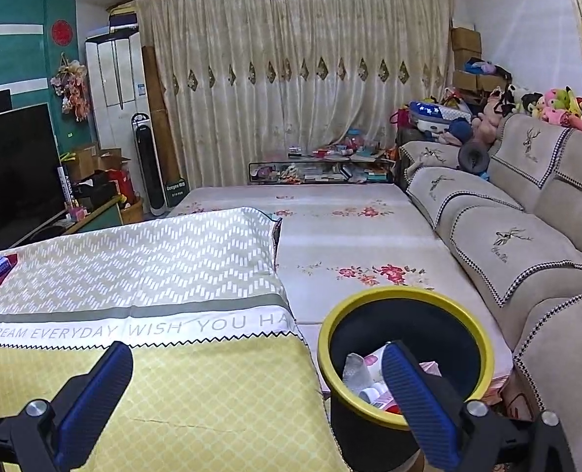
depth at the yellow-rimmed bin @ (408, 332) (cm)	43
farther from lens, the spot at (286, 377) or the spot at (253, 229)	spot at (253, 229)
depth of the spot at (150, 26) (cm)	223
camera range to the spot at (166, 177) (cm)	266
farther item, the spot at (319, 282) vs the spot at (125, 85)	spot at (125, 85)
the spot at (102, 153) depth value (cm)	206
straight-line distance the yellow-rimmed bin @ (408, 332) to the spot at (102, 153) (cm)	250
